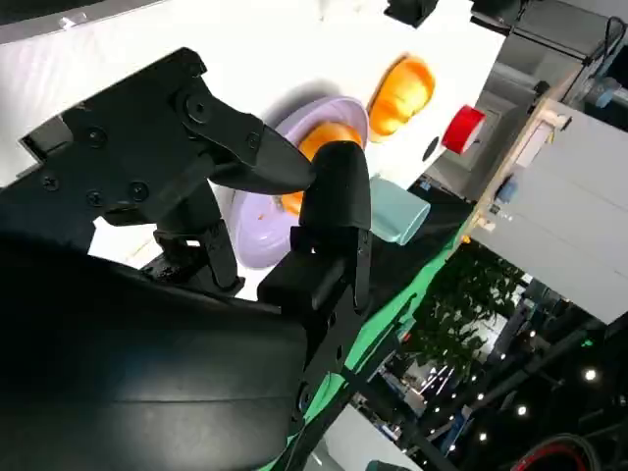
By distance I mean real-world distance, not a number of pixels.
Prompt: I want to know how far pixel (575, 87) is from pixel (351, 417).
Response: 2.31 meters

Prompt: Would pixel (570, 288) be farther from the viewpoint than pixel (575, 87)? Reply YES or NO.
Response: YES

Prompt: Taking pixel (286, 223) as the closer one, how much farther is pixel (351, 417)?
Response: Close to 1.91 meters.

